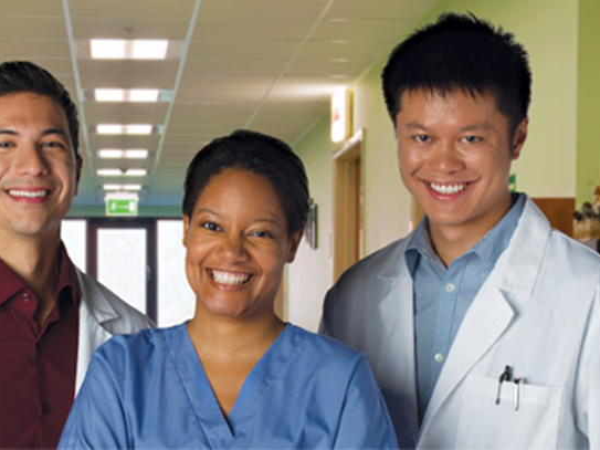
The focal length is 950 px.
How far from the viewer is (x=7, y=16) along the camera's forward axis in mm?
5733

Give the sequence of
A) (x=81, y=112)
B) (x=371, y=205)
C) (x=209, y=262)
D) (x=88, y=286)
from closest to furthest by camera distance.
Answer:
(x=209, y=262)
(x=88, y=286)
(x=371, y=205)
(x=81, y=112)

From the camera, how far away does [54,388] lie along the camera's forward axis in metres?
1.82

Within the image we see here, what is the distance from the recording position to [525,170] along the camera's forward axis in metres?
4.51

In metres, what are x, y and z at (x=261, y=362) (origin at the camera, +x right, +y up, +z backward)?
(-0.07, -0.23, -1.60)

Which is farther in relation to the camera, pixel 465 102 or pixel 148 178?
pixel 148 178

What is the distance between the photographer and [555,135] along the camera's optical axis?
164 inches

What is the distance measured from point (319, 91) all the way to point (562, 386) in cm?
705

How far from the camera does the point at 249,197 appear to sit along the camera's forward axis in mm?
1619

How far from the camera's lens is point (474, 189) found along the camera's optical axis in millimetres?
1836

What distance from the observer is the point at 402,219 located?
6528 mm

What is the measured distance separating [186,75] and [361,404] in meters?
6.38

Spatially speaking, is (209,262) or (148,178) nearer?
(209,262)

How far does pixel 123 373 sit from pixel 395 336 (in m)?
0.65

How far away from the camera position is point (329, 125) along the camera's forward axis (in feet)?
31.7

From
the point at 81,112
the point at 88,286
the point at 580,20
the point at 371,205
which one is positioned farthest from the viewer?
the point at 81,112

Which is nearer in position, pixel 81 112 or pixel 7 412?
pixel 7 412

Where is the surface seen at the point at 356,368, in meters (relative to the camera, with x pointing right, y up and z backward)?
(0.09, -0.23, -1.54)

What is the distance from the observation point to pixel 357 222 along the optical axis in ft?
30.1

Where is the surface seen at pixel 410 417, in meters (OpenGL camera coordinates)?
(0.22, -0.38, -1.87)

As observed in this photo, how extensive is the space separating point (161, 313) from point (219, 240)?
1824 cm

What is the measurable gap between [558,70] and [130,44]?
339cm

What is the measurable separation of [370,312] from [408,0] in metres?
3.95
